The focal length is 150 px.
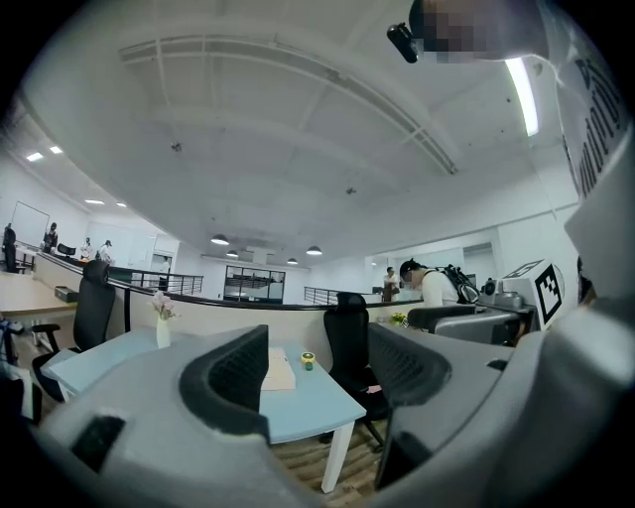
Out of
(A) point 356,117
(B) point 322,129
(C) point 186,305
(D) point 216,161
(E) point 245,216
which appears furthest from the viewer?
(E) point 245,216

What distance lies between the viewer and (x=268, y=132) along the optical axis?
7.026 ft

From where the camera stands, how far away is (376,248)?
3968 mm

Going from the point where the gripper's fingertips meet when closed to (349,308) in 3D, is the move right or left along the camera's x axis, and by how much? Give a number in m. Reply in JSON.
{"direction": "right", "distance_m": 0.273}

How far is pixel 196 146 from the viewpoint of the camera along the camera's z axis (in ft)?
7.13

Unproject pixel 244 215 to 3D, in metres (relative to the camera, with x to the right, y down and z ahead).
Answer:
(-2.615, -1.319, 5.092)

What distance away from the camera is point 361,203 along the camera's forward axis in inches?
167.93

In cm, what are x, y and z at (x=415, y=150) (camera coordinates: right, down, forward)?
(187.3, -192.1, 219.4)

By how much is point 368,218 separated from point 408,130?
2.83m

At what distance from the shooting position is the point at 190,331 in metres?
0.79

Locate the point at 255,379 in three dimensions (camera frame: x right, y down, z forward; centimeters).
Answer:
(-3.5, 7.4, 6.7)

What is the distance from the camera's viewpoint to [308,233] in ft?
21.18

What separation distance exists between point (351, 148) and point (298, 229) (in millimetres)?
4007

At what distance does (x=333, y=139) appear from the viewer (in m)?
2.30

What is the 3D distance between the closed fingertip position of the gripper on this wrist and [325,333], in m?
1.29

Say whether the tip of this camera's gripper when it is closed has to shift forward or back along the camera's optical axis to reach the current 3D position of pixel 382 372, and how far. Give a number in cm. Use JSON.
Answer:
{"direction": "back", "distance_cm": 4.5}

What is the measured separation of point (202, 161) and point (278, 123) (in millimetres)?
2014

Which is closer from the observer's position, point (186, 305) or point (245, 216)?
point (186, 305)

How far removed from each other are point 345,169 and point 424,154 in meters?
1.65

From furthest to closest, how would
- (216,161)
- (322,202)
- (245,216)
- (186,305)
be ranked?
(245,216)
(322,202)
(216,161)
(186,305)

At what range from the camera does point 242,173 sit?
315.4 centimetres

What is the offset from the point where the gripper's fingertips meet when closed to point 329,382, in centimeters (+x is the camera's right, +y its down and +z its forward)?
(5.6, 55.3, 45.0)

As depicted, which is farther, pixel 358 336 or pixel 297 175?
pixel 297 175

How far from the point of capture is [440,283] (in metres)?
0.92

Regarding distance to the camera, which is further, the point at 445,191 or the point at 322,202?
the point at 322,202

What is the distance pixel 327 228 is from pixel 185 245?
5.77 m

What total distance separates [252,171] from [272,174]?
0.48m
